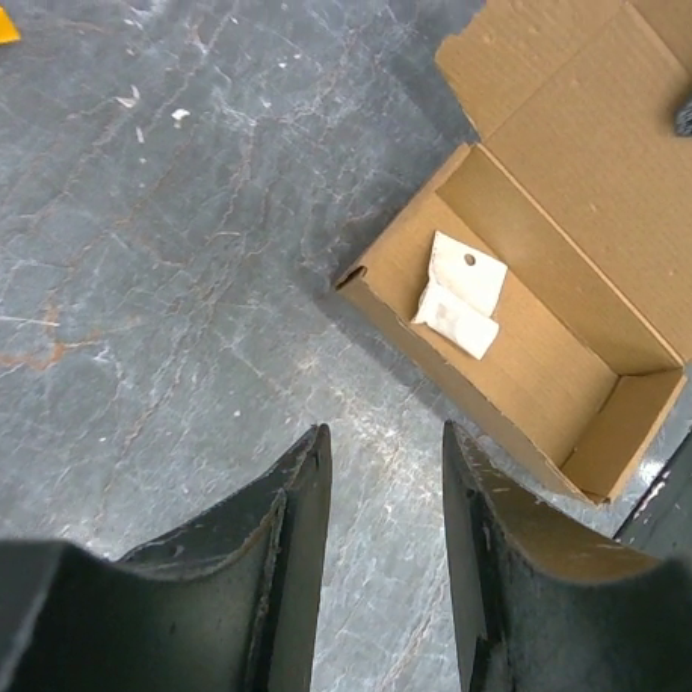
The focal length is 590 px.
Along the viewing direction, how far away is the box at pixel x=661, y=253, in centimeters? Answer in a sentence.
Answer: The camera is 30.0 cm from the box at pixel x=661, y=253.
The box at pixel x=661, y=253 right of the gripper?
Answer: yes
